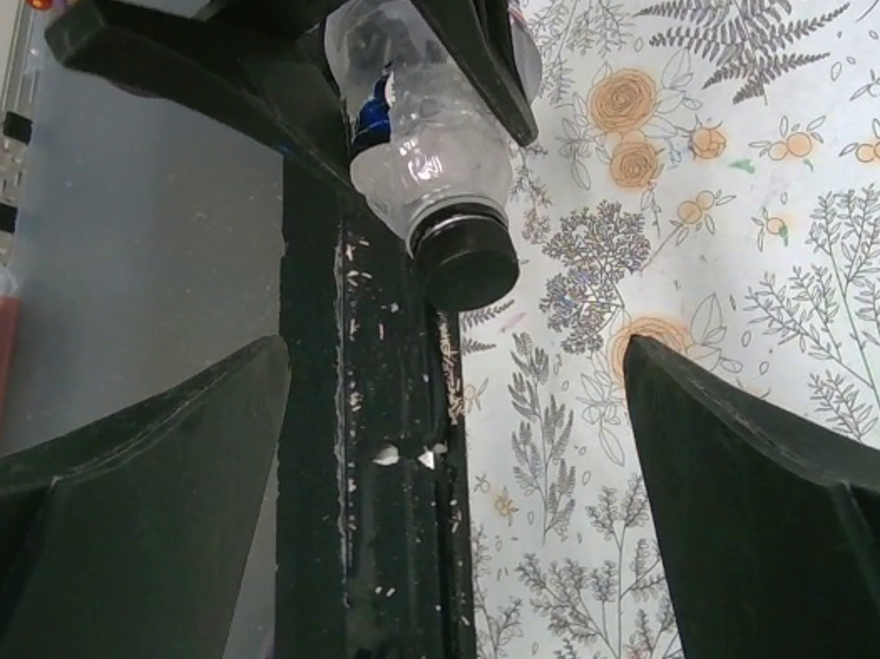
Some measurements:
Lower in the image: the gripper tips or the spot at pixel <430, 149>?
the gripper tips
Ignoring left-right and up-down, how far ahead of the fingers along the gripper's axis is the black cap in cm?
4.2
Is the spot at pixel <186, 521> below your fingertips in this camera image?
yes
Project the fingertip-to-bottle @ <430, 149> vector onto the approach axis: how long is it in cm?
7.4
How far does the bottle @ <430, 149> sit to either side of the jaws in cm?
left: 0.9
